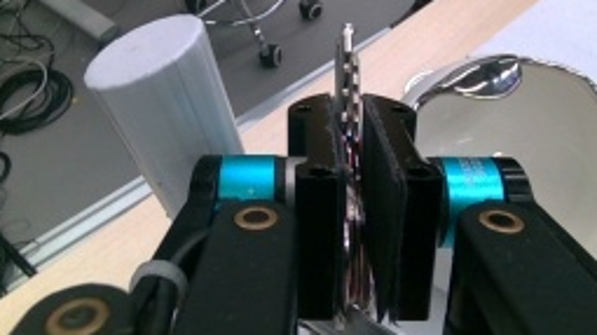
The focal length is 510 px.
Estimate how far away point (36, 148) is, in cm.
126.0
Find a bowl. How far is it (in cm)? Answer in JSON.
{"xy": [551, 151], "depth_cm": 28.8}
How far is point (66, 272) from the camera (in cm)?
35.2
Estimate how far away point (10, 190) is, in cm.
118.6
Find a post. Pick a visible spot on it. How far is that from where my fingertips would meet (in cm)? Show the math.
Where the fingertips would meet: at (340, 148), depth ≈ 11.4 cm
Post: at (153, 104), depth ≈ 7.6 cm
Forward = object depth - fingertip depth = 7.6 - 11.4 = -3.8 cm
Right of the fingertips ≈ -3.1 cm
Down from the fingertips ≈ -0.9 cm
Total distance = √(forward² + right² + down²) = √((-3.8)² + (-3.1)² + (-0.9)²) = 5.0 cm
